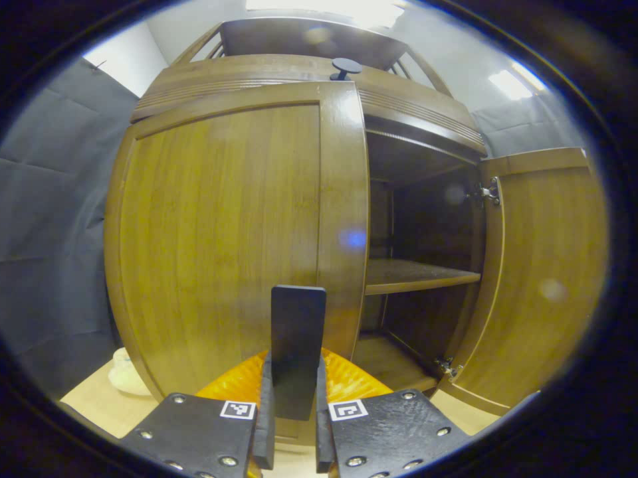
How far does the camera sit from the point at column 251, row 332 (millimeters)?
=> The point at column 251, row 332 sits about 124 mm away.
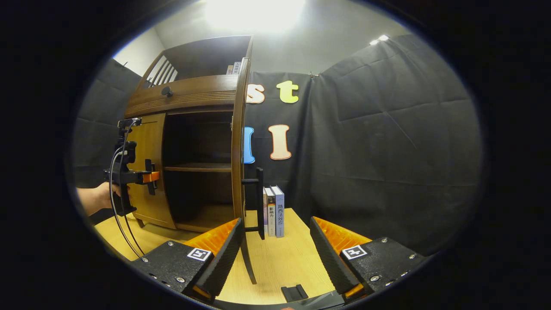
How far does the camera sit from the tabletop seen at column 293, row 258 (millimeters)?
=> The tabletop seen at column 293, row 258 sits about 387 mm away.
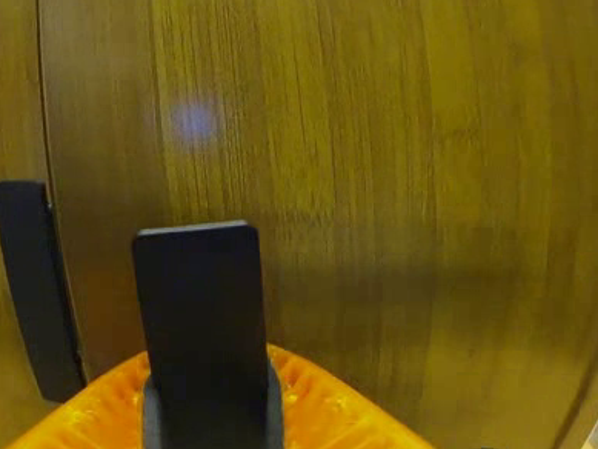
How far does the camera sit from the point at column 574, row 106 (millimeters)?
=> The point at column 574, row 106 sits about 151 mm away.
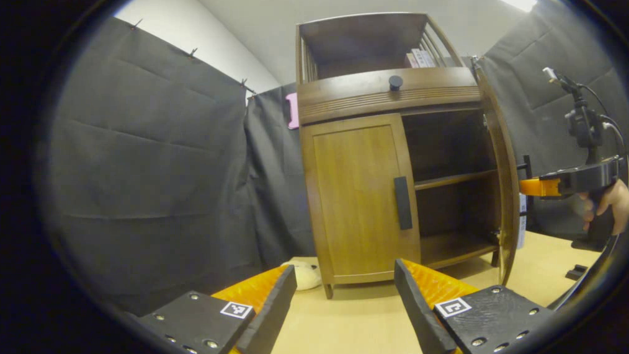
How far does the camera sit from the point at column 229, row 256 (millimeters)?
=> The point at column 229, row 256 sits about 1140 mm away.
